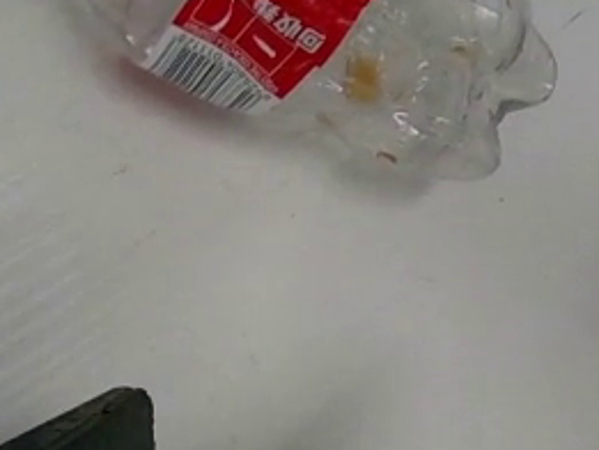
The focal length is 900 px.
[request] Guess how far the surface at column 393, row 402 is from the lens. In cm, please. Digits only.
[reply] 28.4
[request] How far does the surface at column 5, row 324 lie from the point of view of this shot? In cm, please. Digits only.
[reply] 22.2
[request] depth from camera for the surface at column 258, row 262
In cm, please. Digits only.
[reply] 25.7
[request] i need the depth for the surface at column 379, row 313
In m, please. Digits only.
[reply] 0.280
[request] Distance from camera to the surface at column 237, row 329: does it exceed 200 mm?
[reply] yep
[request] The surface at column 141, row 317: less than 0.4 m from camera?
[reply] yep
